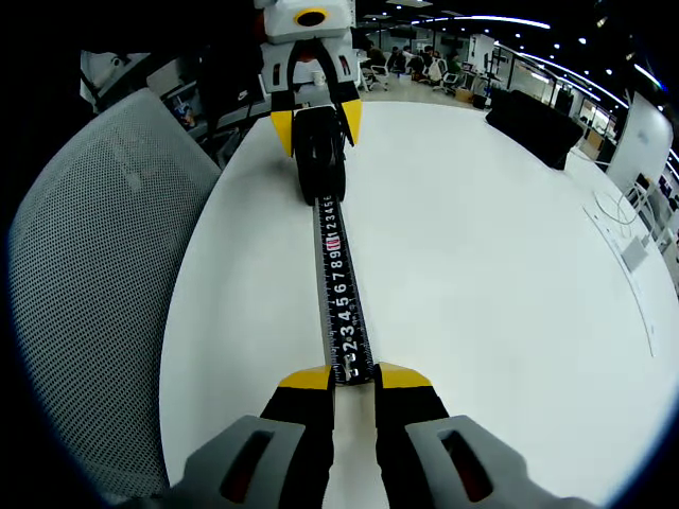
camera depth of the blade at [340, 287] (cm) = 15
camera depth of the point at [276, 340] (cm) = 14
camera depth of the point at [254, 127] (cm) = 41
